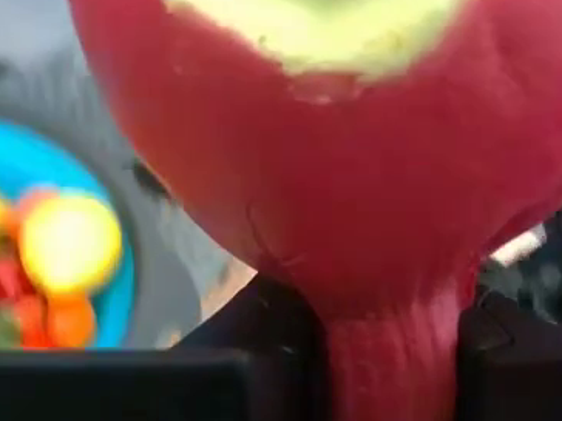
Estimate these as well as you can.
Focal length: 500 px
What two moves in the plane perpendicular to the gripper's axis would put the TCP in line with the orange fruit at 71,326?
Left: 10.7 cm, down: 7.7 cm
